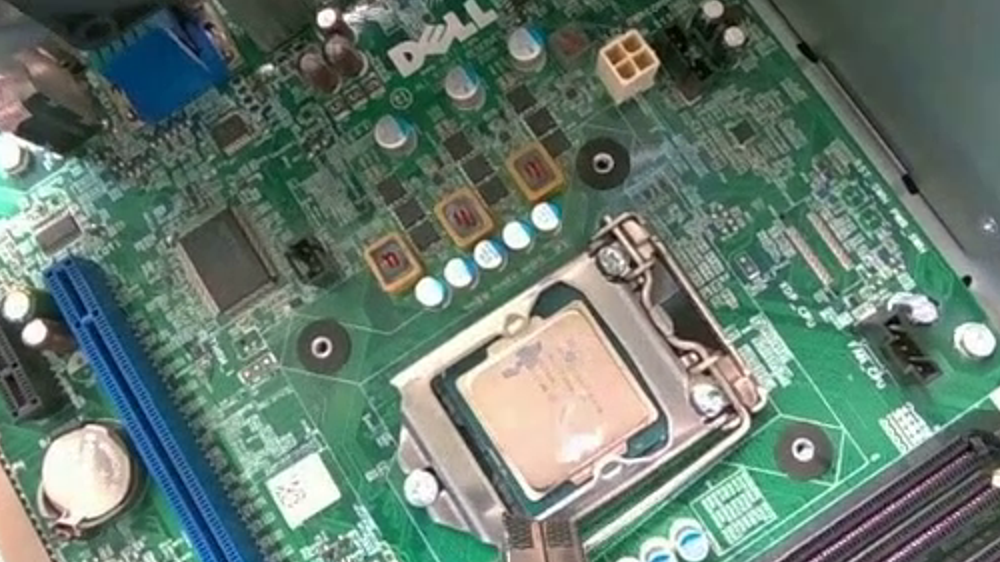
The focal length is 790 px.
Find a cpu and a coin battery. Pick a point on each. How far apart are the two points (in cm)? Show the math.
Cpu: pixel (559, 407), depth ≈ 16.5 cm
Coin battery: pixel (83, 469), depth ≈ 16.9 cm
Offset across the image ≈ 10.3 cm
Depth offset = 16.9 − 16.5 = 0.4 cm
Distance = √(offset across the image² + depth offset²) = √(10.3² + 0.4²) = 10.3 cm
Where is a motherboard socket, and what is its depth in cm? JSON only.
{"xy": [661, 281], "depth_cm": 17.3}
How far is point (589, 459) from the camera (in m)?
0.164
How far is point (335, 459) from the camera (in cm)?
17.3
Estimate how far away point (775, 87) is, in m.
0.179
